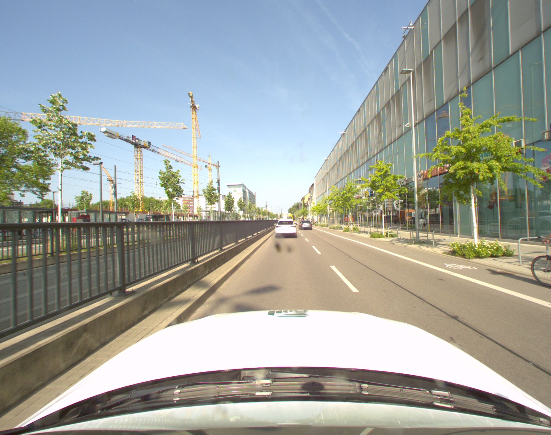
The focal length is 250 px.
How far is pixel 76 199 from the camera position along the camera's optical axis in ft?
101

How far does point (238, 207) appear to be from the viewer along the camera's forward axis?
49.6 meters

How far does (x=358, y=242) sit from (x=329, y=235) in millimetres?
6879

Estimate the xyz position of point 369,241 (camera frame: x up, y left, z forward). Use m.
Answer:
(-1.60, -6.28, 16.24)

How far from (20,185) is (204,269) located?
145 feet

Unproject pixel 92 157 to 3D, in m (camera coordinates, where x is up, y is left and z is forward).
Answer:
(2.60, 7.99, 11.16)

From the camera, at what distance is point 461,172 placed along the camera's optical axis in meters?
9.44

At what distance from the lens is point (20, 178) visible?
34.6 m

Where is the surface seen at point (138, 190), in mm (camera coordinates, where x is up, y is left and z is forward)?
(8577, 43355, 80465)

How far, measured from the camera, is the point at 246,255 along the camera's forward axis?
9.57 metres

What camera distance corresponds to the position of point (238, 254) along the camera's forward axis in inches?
389

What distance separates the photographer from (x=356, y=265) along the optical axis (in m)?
8.04

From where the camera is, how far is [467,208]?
49.0 ft

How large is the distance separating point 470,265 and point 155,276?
9098 mm

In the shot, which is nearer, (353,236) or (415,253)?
(415,253)

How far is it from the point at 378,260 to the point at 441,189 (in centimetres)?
527

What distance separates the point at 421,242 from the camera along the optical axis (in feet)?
45.9

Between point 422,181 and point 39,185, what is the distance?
49.3m

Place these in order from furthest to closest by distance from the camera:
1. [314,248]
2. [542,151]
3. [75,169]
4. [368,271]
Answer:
[314,248] → [75,169] → [542,151] → [368,271]

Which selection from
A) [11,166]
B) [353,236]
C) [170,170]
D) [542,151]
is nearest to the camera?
[542,151]

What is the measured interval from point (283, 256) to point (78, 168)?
9.29 metres

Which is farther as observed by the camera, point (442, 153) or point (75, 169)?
point (75, 169)

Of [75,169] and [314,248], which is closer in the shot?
[75,169]
